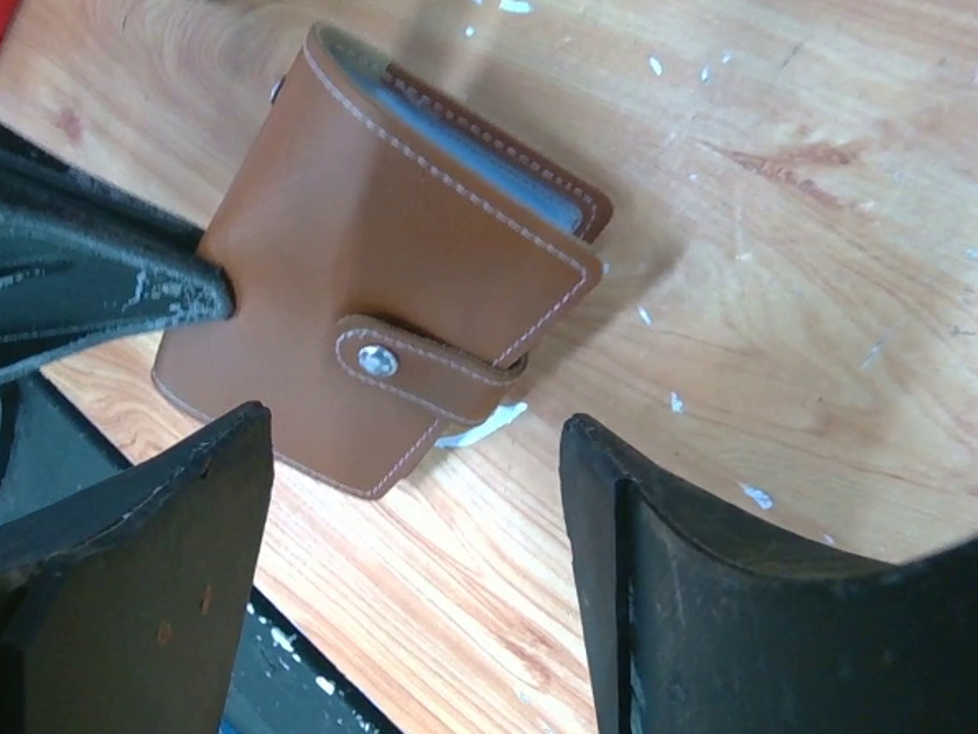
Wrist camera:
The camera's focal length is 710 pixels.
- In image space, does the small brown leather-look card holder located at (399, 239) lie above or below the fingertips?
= Above
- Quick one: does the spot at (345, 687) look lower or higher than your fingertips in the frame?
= Lower
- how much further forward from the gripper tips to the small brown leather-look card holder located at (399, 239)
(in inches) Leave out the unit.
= 1.0
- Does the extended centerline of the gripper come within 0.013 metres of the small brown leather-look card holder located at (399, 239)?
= No
